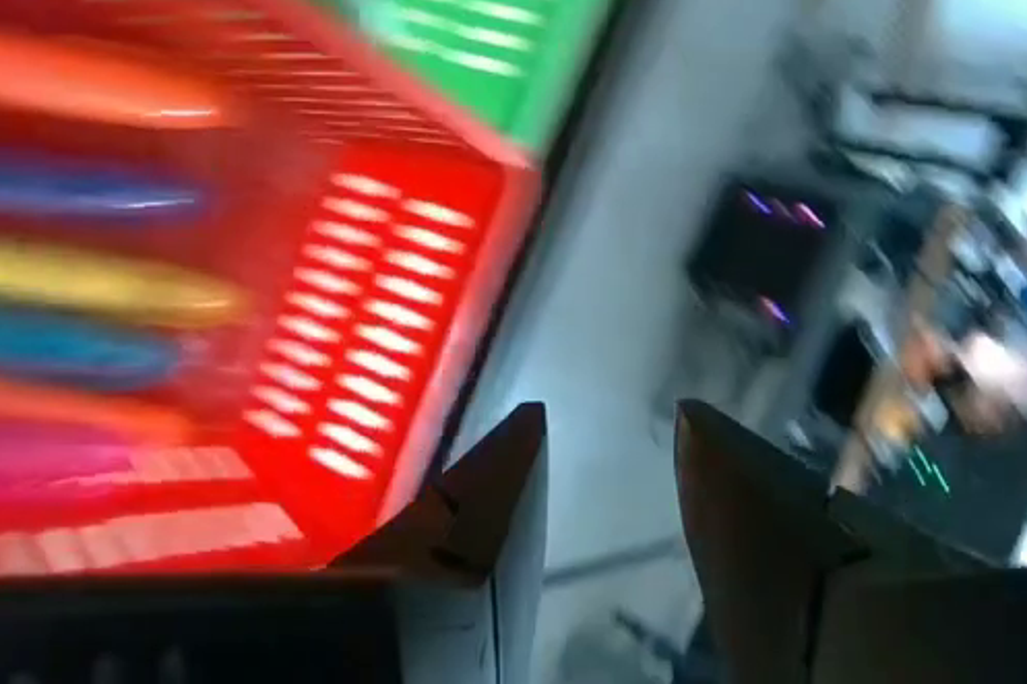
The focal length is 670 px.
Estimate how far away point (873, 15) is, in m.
2.72
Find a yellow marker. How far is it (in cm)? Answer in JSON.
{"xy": [149, 292], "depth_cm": 14.6}
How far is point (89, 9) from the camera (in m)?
0.12
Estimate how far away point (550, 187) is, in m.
0.27
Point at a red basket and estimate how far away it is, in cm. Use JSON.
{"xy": [368, 218], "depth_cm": 17.9}
